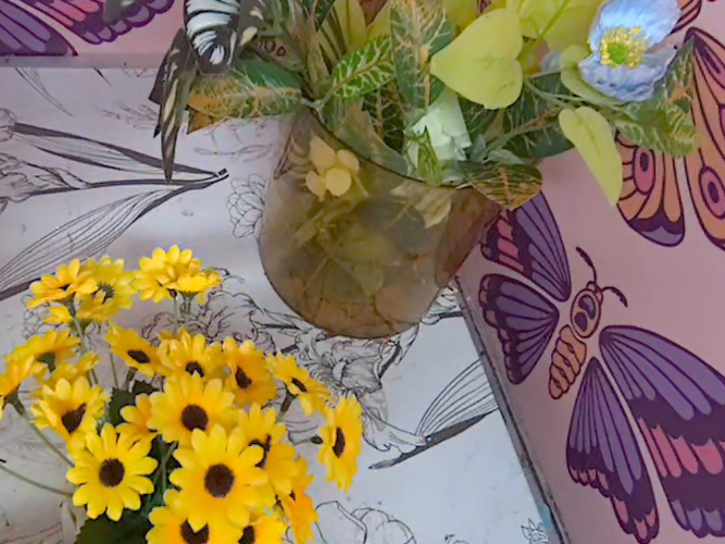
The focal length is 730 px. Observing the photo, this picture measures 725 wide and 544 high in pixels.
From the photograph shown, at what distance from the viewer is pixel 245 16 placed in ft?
1.144

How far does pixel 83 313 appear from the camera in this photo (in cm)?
35.9

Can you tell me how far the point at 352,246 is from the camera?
0.466 meters

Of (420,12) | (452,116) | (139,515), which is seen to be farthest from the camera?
(452,116)

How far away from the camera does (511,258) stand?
584mm

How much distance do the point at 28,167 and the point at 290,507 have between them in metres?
0.359

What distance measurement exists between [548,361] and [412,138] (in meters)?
0.235

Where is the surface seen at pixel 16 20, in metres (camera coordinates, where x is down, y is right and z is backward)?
(-0.204, -0.301, -0.594)

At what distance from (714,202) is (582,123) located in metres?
0.096

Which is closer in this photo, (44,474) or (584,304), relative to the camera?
(44,474)

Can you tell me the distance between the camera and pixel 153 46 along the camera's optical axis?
0.652m

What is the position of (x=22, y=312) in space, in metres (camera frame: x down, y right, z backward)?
(0.026, -0.233, -0.466)

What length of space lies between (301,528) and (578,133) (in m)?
0.210

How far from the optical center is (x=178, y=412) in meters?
0.295

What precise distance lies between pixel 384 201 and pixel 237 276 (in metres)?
0.158

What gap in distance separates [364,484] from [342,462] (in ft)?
0.515

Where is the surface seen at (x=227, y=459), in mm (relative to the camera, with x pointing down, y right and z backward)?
(68, -55, -281)

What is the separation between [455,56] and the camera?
35.2 centimetres

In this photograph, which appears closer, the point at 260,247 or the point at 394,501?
the point at 394,501

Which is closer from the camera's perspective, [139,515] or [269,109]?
[139,515]

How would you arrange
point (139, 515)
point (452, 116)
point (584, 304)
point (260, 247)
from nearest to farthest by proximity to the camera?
1. point (139, 515)
2. point (452, 116)
3. point (584, 304)
4. point (260, 247)

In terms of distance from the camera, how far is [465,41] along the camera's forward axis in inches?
13.92

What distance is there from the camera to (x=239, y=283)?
53.1 centimetres
